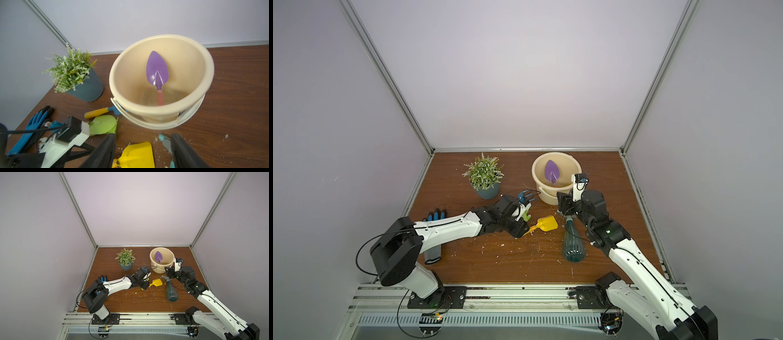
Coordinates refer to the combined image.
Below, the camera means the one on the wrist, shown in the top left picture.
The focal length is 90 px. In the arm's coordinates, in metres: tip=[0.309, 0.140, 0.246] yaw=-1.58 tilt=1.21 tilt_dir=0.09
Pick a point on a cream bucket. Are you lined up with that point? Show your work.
Cream bucket: pixel (160, 111)
Where the gripper would land if it went straight down: (160, 161)
Offset right in the picture ≈ 0.025 m
Offset up in the picture ≈ 0.045 m
Picture right, in the arm's axes = (cos(yaw), sin(yaw)) = (cos(-1.58), sin(-1.58)) = (-0.009, -1.000)
Picture up, in the arm's axes = (-sin(yaw), cos(yaw)) = (1.000, -0.009)
Move = offset right × picture right + offset up × picture up = 0.025 × (-0.009, -1.000) + 0.045 × (1.000, -0.009) = (0.045, -0.025) m
Goal = tip + move = (0.309, 0.140) + (0.045, -0.025) = (0.354, 0.115) m
Length of the move = √(0.045² + (-0.025)²) = 0.051 m
Lined up (within 0.02 m)? 0.051 ≥ 0.02, so no
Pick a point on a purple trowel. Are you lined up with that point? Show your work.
Purple trowel: pixel (157, 69)
Where the gripper would land if it went straight down: (160, 161)
Offset right in the picture ≈ 0.032 m (measured parallel to the ground, though from here the point appears left of the landing spot)
Offset up in the picture ≈ 0.198 m
Picture right, in the arm's axes = (cos(yaw), sin(yaw)) = (cos(-1.58), sin(-1.58)) = (-0.009, -1.000)
Picture up, in the arm's axes = (-sin(yaw), cos(yaw)) = (1.000, -0.009)
Move = offset right × picture right + offset up × picture up = 0.032 × (-0.009, -1.000) + 0.198 × (1.000, -0.009) = (0.198, -0.034) m
Goal = tip + move = (0.309, 0.140) + (0.198, -0.034) = (0.507, 0.106) m
Length of the move = √(0.198² + (-0.034)²) = 0.201 m
Lined up (within 0.02 m)? 0.201 ≥ 0.02, so no
